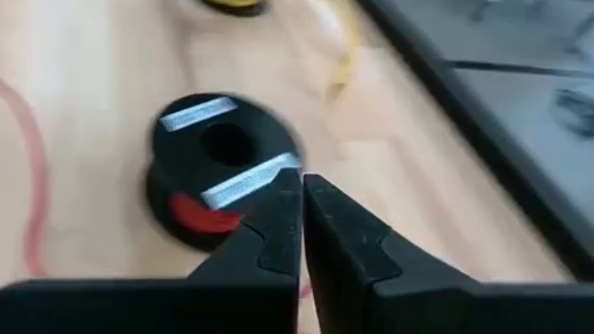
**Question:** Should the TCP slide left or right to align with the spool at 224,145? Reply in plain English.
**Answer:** The spool at 224,145 is positioned to the gripper's left.

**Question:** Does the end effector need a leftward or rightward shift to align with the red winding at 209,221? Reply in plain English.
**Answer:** The side of the gripper that the red winding at 209,221 is on is the left.

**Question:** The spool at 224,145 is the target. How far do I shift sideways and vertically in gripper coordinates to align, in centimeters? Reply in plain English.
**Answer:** The sideways and vertical offset from the gripper's axis to the spool at 224,145 is 2.8 centimeters to the left and 2.4 centimeters down.

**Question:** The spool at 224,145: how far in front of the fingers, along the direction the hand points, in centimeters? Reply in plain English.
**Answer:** The forward distance from the fingertips along the gripper's axis to the spool at 224,145 is 8.0 centimeters.

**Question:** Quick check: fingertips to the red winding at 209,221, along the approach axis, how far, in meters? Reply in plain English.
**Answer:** To be level with the red winding at 209,221, the gripper must still advance 0.046 meters.

